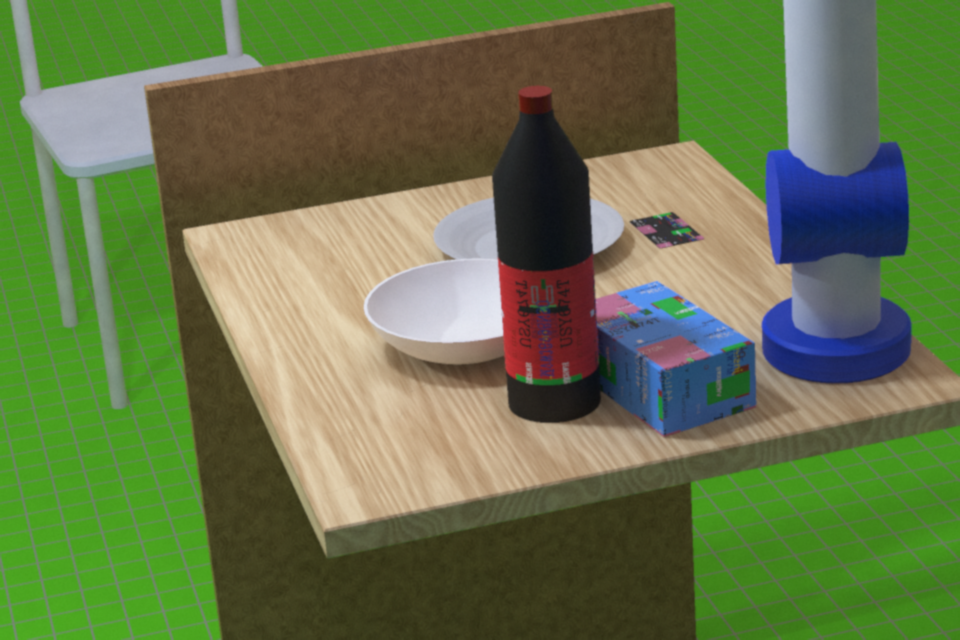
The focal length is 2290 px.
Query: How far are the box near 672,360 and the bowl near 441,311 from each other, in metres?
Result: 0.35
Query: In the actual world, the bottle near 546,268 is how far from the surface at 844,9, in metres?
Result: 0.36
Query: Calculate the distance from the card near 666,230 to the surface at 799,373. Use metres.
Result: 0.39
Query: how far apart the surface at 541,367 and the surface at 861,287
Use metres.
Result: 0.31
